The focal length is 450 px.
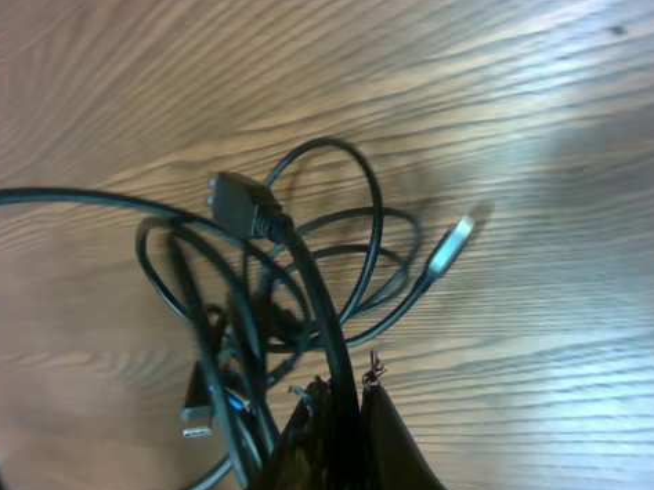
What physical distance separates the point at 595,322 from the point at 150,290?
14.01 inches

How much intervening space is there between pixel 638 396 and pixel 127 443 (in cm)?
52.7

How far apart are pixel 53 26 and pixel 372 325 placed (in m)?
0.34

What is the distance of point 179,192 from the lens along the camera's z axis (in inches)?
13.99

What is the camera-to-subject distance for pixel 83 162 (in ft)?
1.32

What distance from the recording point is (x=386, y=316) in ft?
0.95

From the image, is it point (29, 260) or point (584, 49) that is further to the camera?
point (29, 260)

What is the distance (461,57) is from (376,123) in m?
0.06

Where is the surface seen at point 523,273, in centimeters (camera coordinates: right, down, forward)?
(10.9, 1.6, 24.0)

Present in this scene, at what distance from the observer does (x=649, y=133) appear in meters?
0.19

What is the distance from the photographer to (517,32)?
0.671ft

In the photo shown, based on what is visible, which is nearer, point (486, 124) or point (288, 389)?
point (486, 124)

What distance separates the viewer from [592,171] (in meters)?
0.21

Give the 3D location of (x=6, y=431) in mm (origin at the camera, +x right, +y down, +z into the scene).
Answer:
(-494, 289, 725)

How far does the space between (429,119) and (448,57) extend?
0.03 meters

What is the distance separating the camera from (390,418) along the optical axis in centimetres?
7.4

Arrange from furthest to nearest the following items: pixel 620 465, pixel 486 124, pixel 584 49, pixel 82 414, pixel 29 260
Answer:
pixel 82 414 > pixel 29 260 > pixel 620 465 > pixel 486 124 > pixel 584 49

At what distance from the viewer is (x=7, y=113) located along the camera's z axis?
43.8 centimetres

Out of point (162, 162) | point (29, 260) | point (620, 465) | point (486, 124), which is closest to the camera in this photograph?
point (486, 124)

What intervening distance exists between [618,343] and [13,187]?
21.49 inches

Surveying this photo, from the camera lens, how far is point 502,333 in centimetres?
25.8

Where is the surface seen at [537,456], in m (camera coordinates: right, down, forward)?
(0.132, 0.133, 0.272)

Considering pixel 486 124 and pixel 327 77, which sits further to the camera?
pixel 327 77
